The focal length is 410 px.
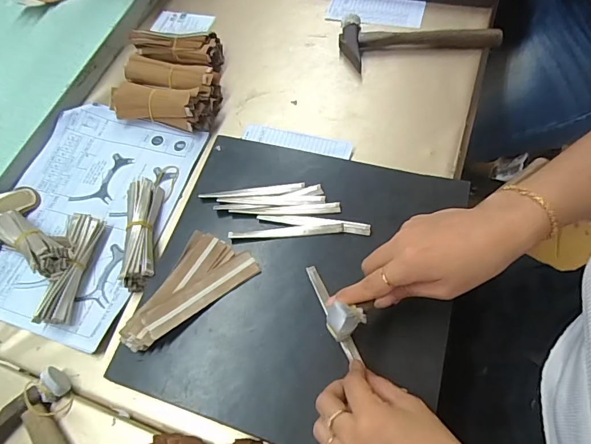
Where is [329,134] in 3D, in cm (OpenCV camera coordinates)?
(4.3, -11.0, 51.6)

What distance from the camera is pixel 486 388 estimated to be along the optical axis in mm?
424

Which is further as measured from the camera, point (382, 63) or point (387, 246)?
point (382, 63)

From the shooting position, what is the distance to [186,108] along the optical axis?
50.5cm

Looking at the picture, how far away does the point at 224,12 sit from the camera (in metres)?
0.655

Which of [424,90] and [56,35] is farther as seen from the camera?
[56,35]

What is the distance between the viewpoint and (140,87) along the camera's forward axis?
0.544m

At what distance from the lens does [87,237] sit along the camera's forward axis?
0.467 m

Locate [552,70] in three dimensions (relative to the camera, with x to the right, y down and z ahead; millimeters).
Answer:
(407, -239, 643)

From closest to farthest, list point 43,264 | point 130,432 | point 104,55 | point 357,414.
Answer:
point 357,414 < point 130,432 < point 43,264 < point 104,55

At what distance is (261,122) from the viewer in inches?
21.28

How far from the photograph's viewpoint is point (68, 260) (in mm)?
440

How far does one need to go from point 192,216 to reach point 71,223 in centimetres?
14.2

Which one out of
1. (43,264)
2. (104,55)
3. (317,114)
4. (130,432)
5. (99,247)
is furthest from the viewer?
(104,55)

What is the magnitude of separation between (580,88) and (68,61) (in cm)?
78.5

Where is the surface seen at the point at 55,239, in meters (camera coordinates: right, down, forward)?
(-0.268, 0.019, 0.454)

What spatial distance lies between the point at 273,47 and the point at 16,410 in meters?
0.539

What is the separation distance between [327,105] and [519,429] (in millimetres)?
415

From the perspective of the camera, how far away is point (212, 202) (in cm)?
46.2

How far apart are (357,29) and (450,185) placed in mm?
280

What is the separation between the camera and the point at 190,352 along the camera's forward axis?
0.395 meters

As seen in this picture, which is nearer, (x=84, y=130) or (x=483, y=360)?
(x=483, y=360)

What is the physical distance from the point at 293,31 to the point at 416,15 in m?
0.184
